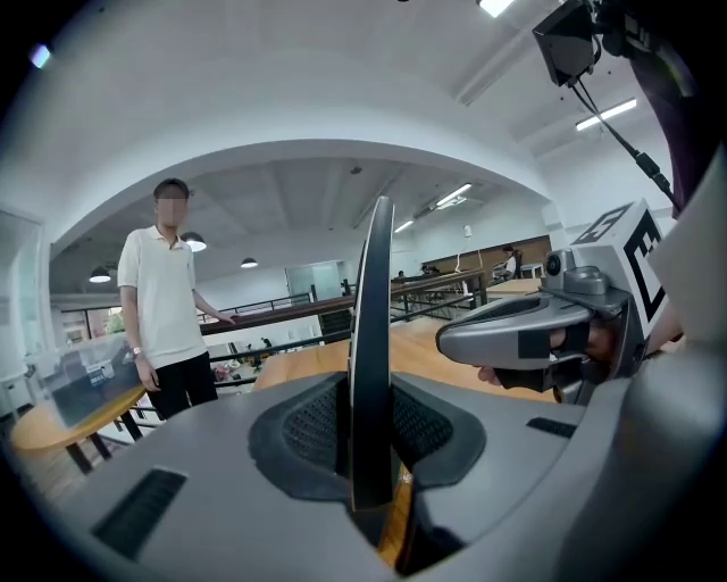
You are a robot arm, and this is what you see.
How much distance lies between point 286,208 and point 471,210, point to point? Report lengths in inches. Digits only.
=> 250
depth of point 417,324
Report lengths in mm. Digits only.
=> 1102
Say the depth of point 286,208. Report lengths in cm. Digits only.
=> 461
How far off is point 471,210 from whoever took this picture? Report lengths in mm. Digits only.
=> 5384
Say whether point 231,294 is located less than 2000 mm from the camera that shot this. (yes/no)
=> No
